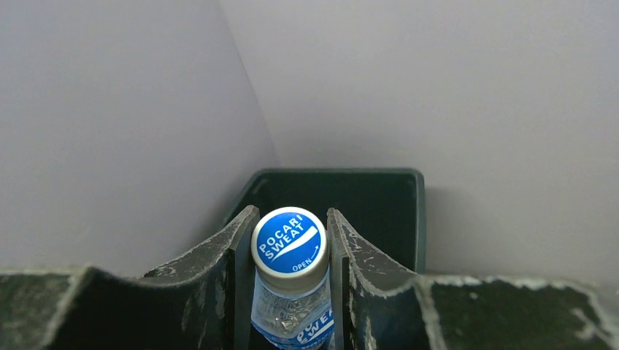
The spot at pixel (x=464, y=190) and the spot at pixel (x=614, y=162): which one is nearer to the camera?
The spot at pixel (x=614, y=162)
In this image, which is closer: the spot at pixel (x=320, y=187) or the spot at pixel (x=112, y=237)?
The spot at pixel (x=112, y=237)
What's the depth to the spot at pixel (x=192, y=177)?
Approx. 449 mm
What's the depth of the spot at pixel (x=381, y=219) in this frame?
Approx. 501 mm
How far away does the spot at pixel (x=368, y=203) sit from the point where this was shot?
Approx. 491 mm
I'm wondering how far the spot at pixel (x=192, y=177) is from the spot at pixel (x=112, y=237).
Approx. 132 mm
